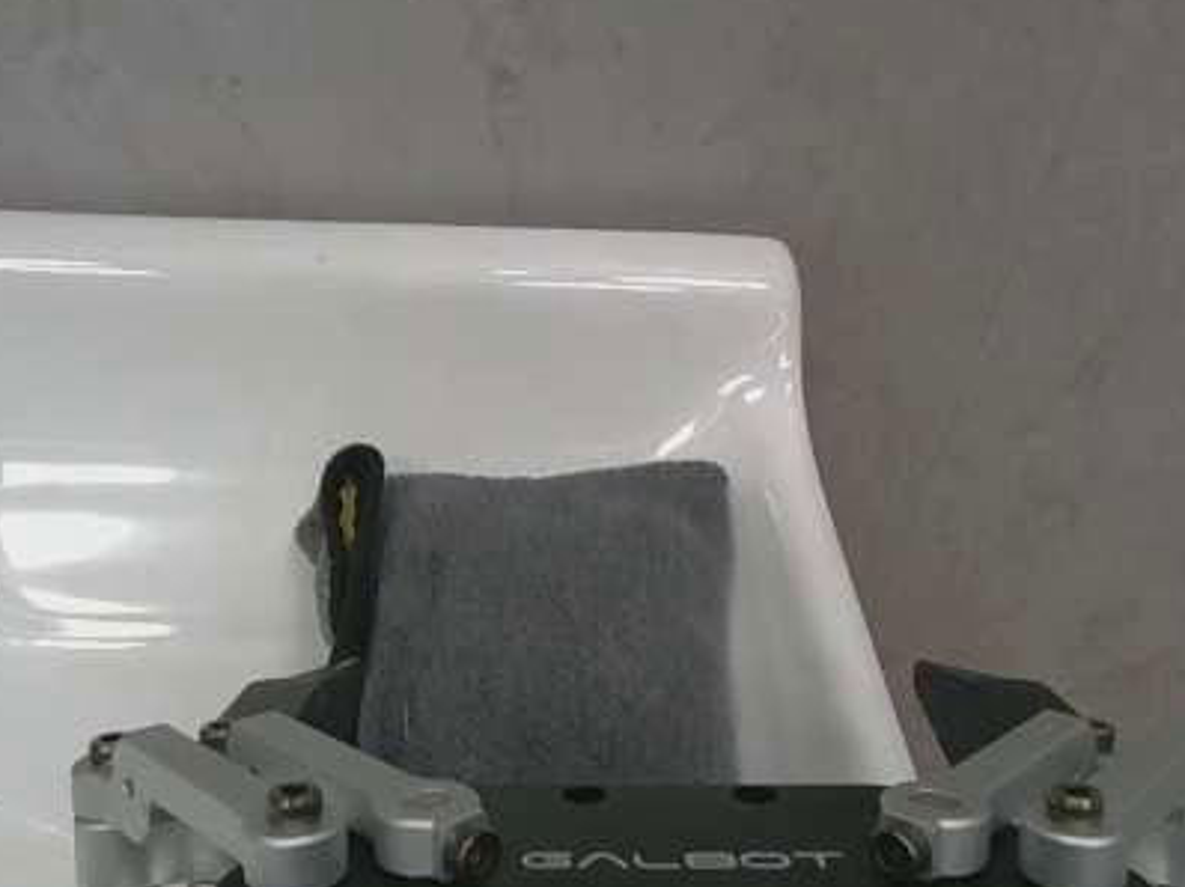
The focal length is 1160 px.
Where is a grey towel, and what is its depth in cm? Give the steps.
Position in the image: (549, 632)
Edge pixels: (373, 622), (724, 622)
Span in pixels = 724 - 373 = 351 px
Real span ~ 7.6 cm
Distance = focal length * real span / span in pixels = 1160 * 7.6 / 351 = 25.1 cm
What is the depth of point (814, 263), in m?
0.342
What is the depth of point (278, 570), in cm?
29.6
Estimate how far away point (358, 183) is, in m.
0.308
